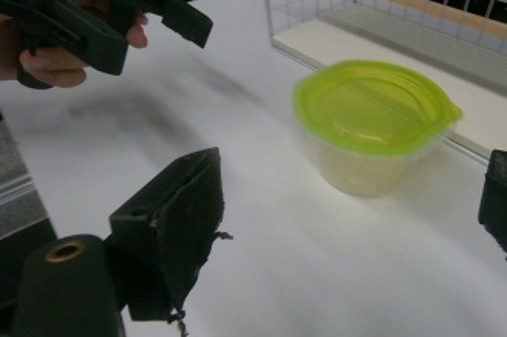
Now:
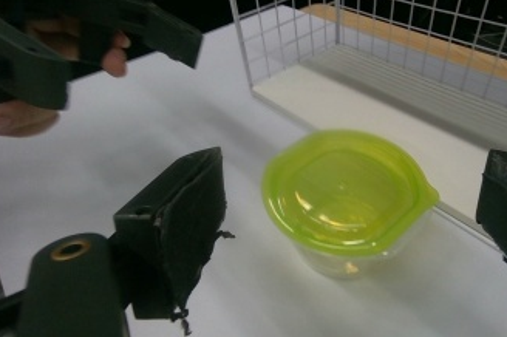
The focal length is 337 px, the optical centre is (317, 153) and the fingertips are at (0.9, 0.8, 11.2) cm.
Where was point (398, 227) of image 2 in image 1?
[423, 136]
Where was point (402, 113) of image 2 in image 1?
[420, 63]
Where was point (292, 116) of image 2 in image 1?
[312, 62]
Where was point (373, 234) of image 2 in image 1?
[398, 140]
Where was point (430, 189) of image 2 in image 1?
[454, 108]
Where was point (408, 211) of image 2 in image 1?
[433, 123]
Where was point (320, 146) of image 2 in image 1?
[346, 73]
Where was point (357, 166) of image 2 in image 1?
[382, 91]
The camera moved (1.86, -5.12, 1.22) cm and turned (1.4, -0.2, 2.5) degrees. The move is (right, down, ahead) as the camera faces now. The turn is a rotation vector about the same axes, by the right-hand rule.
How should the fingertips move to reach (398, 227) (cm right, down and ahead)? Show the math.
Same point in image 1: (423, 136)
Lens distortion: small
Without the rotation = (423, 136) rotated by (-1.4, 0.2, -2.5) degrees = (424, 140)
Disparity in y = 140 - 227 = -87 px
Pixels from centre = 140 - 153 = -13 px
Depth = (focal length * move down - pixels from centre * move ahead) / disparity = (337 * (-5.12) - (-13) * 1.22) / (-87) = (-1725.44 - (-15.86)) / (-87) = -1709.58 / (-87) = 19.7 cm
Right of the camera = (x - centre x) * depth / focal length = (398 - 317) * 19.7 / 337 = 4.7 cm
Down from the camera = (y - centre y) * depth / focal length = (227 - 153) * 19.7 / 337 = 4.3 cm
Offset = (right, down, depth) - fingertips = (4.7, 4.3, 19.7) - (0.9, 0.8, 11.2) = (3.8, 3.5, 8.5) cm
Between the fingers? no
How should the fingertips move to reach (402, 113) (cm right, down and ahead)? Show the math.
Same point in image 1: (420, 63)
Lens distortion: small
Without the rotation = (420, 63) rotated by (-1.4, 0.2, -2.5) degrees = (417, 67)
Disparity in y = 67 - 113 = -46 px
Pixels from centre = 67 - 153 = -86 px
Depth = (focal length * move down - pixels from centre * move ahead) / disparity = (337 * (-5.12) - (-86) * 1.22) / (-46) = (-1725.44 - (-104.92)) / (-46) = -1620.52 / (-46) = 35.2 cm
Right of the camera = (x - centre x) * depth / focal length = (402 - 317) * 35.2 / 337 = 8.9 cm
Down from the camera = (y - centre y) * depth / focal length = (113 - 153) * 35.2 / 337 = -4.2 cm
Offset = (right, down, depth) - fingertips = (8.9, -4.2, 35.2) - (0.9, 0.8, 11.2) = (8.0, -5.0, 24.0) cm
Between the fingers? no
